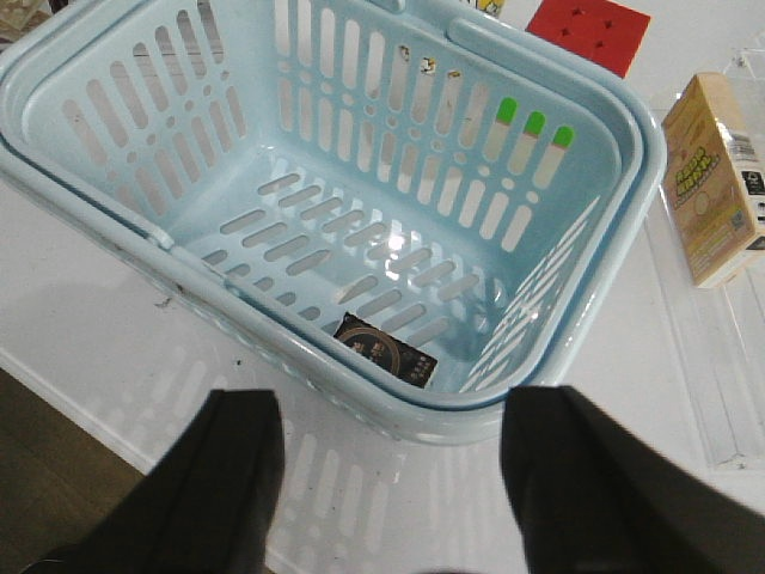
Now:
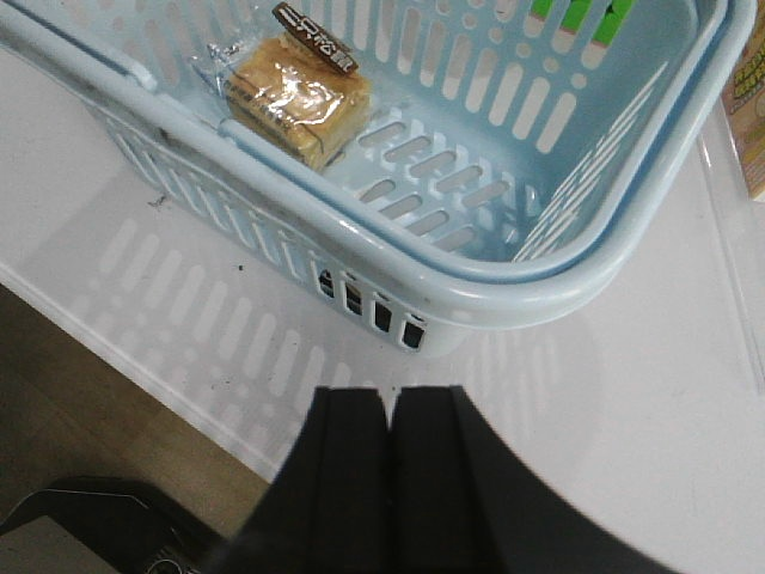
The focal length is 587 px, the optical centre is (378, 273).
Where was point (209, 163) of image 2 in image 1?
[217, 310]
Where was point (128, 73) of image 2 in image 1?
[150, 235]
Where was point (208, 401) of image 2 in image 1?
hidden
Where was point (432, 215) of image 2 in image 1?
[410, 309]
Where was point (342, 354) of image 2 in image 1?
[331, 441]
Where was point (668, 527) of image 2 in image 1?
out of view
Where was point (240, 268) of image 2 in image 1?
[238, 363]
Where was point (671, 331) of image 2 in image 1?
[627, 411]
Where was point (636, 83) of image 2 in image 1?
[577, 207]
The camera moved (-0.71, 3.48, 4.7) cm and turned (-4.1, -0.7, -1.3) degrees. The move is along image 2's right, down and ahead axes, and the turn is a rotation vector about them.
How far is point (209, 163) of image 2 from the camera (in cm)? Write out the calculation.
Same point in image 1: (217, 310)
Lens distortion: small
With the camera's turn undone = (217, 310) rotated by (4.1, 0.7, 1.3) degrees = (225, 264)
Shift in y = 264 - 163 = 101 px
Pixels from centre = 264 - 273 = -9 px
Depth = (focal length × move down - pixels from centre × move ahead) / shift = (587 × 3.48 - (-9) × 4.7) / 101 = (2042.76 - (-42.3)) / 101 = 2085.06 / 101 = 20.6 cm
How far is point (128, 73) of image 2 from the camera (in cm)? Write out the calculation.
Same point in image 1: (150, 235)
Lens distortion: small
With the camera's turn undone = (150, 235) rotated by (4.1, 0.7, 1.3) degrees = (158, 188)
Shift in y = 188 - 73 = 115 px
Pixels from centre = 188 - 273 = -85 px
Depth = (focal length × move down - pixels from centre × move ahead) / shift = (587 × 3.48 - (-85) × 4.7) / 115 = (2042.76 - (-399.5)) / 115 = 2442.26 / 115 = 21.2 cm
